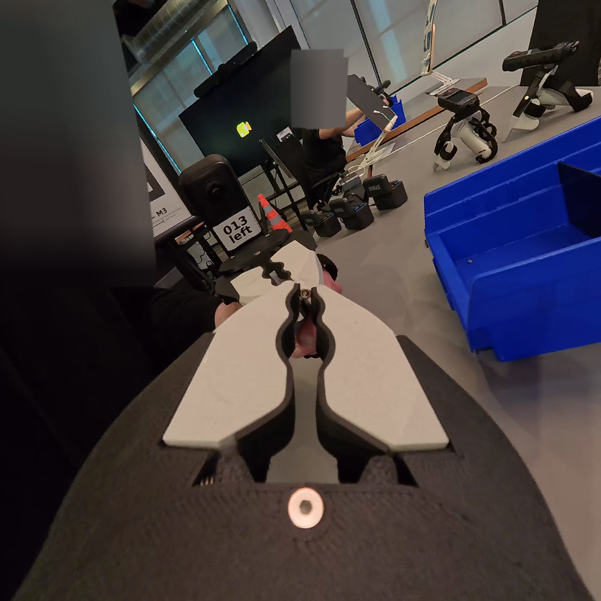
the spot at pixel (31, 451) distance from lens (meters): 0.2
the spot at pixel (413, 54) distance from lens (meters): 3.9
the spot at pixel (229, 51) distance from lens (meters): 4.2
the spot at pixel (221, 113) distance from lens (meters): 3.6
